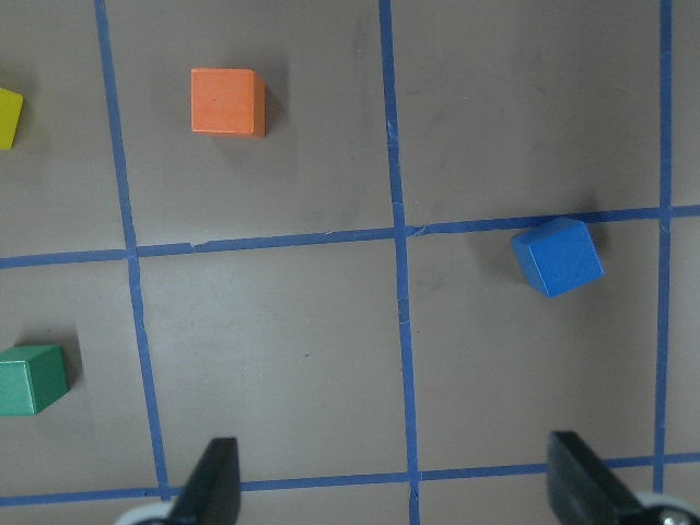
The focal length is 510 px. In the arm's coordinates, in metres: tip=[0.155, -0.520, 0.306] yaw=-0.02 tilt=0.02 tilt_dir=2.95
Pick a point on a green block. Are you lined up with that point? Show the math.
Green block: pixel (33, 372)
Spot straight below the gripper: (374, 295)
Gap right in the picture: about -0.297 m
Gap up in the picture: about -0.057 m
Picture right, in the arm's axes = (cos(yaw), sin(yaw)) = (cos(-0.02), sin(-0.02)) = (1.000, -0.020)
Picture up, in the arm's axes = (-sin(yaw), cos(yaw)) = (0.020, 1.000)
Move = gap right * picture right + gap up * picture up = -0.297 * (1.000, -0.020) + (-0.057) * (0.020, 1.000) = (-0.298, -0.051) m
Target = tip + move = (0.155, -0.520) + (-0.298, -0.051) = (-0.143, -0.571) m
Length of the move = sqrt((-0.298)^2 + (-0.051)^2) = 0.302 m
Lined up (within 0.02 m)? 0.302 >= 0.02, so no
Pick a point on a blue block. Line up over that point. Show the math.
Blue block: pixel (558, 257)
Spot straight below the gripper: (374, 295)
Gap right in the picture: about 0.148 m
Gap up in the picture: about 0.038 m
Picture right, in the arm's axes = (cos(yaw), sin(yaw)) = (cos(-0.02), sin(-0.02)) = (1.000, -0.020)
Picture up, in the arm's axes = (-sin(yaw), cos(yaw)) = (0.020, 1.000)
Move = gap right * picture right + gap up * picture up = 0.148 * (1.000, -0.020) + 0.038 * (0.020, 1.000) = (0.149, 0.035) m
Target = tip + move = (0.155, -0.520) + (0.149, 0.035) = (0.304, -0.485) m
Length of the move = sqrt(0.149^2 + 0.035^2) = 0.153 m
Lined up already (within 0.02 m)? 0.153 >= 0.02, so no
